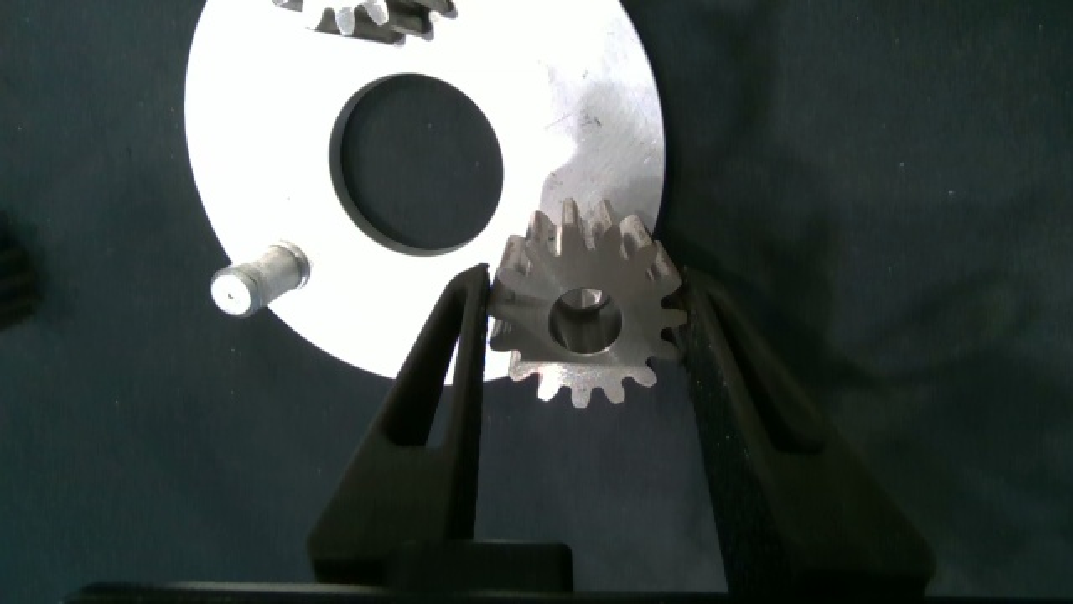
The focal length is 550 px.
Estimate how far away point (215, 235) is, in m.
0.17
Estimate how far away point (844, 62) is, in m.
0.14
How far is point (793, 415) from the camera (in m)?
0.08
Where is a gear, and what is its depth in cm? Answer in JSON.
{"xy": [587, 275], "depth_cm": 11.3}
